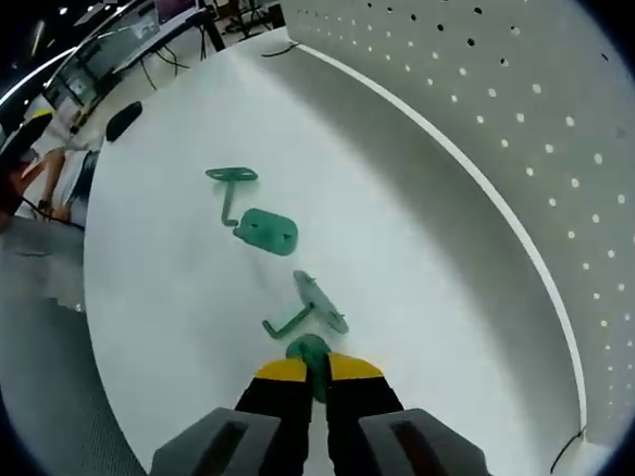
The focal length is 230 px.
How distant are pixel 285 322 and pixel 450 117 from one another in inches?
7.64

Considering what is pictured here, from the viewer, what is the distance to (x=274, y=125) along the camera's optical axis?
0.660 feet

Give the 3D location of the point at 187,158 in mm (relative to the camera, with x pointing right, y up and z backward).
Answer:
(-137, 86, -206)

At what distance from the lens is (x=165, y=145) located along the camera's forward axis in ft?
0.740

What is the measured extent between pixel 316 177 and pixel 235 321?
0.118m

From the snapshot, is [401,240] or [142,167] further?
[142,167]

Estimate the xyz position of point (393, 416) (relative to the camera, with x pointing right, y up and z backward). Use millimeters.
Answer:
(22, -52, -50)

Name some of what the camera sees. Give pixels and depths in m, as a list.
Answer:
- green hook (315,354): 0.115 m
- bench (185,338): 0.137 m

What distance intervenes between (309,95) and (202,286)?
21.4 centimetres

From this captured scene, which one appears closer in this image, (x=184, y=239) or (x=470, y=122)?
(x=470, y=122)

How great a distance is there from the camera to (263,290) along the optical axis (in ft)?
0.471

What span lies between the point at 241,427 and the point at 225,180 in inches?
6.95

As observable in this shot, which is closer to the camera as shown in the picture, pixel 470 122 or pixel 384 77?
pixel 470 122

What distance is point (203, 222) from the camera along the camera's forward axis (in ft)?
0.559

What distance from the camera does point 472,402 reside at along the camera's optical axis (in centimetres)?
9.5

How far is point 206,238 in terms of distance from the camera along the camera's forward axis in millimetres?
164

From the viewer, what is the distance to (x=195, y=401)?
0.386 ft

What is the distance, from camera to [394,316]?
127mm
